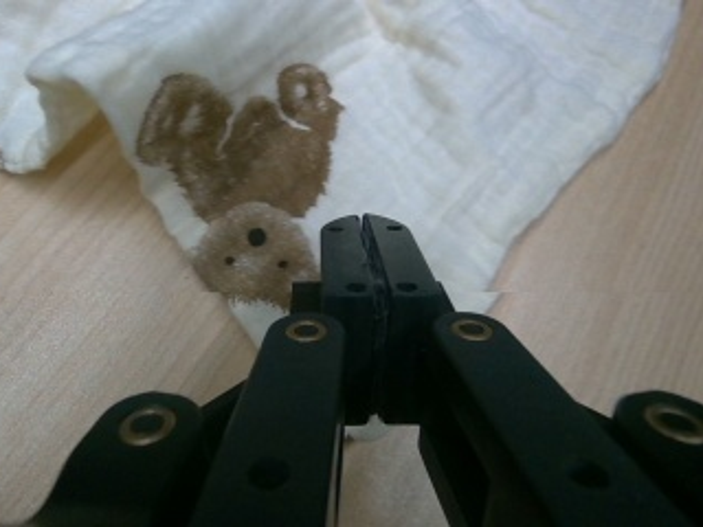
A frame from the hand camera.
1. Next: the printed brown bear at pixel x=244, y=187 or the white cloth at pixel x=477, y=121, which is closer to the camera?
the printed brown bear
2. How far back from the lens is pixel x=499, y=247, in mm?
about 137 millimetres
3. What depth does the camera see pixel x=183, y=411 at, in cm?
about 6.1 centimetres
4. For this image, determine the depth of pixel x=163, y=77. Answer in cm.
about 12.2 centimetres
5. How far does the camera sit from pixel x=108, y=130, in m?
about 0.129 metres
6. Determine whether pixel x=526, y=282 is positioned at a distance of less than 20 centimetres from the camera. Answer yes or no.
yes
